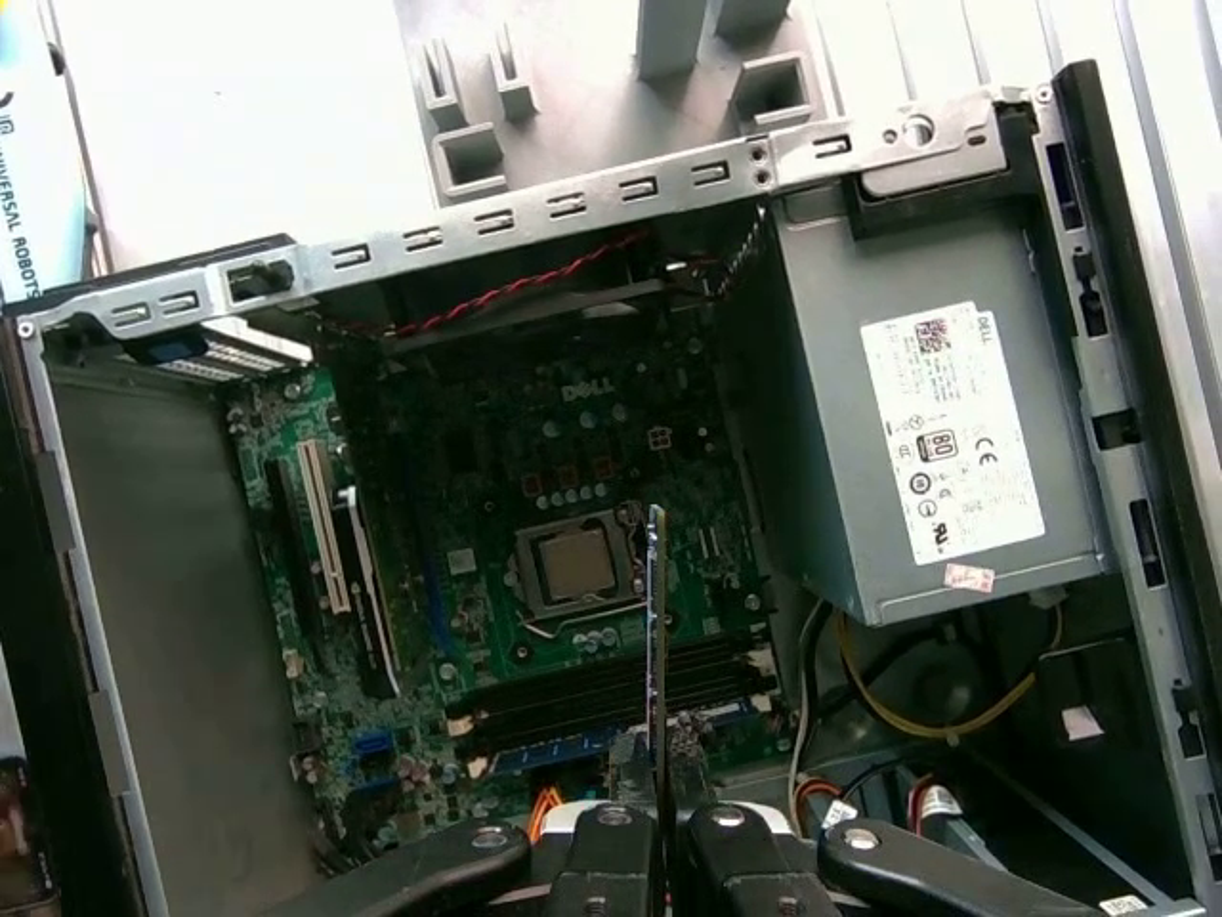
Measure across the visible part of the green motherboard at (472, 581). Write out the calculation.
Real size ~ 24.3 cm
Opposite edges: (277, 620), (751, 527)
Size in pixels = sqrt((751 - 277)**2 + (620 - 527)**2) = 483 px
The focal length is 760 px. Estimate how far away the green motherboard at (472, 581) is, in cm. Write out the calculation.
Depth = focal length * real size / size in pixels = 760 * 24.3 / 483 = 38.2 cm
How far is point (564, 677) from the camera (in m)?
0.376
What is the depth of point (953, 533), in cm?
23.8
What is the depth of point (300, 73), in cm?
39.4
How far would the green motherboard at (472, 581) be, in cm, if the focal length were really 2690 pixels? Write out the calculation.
Depth = focal length * real size / size in pixels = 2690 * 24.3 / 483 = 135.3 cm
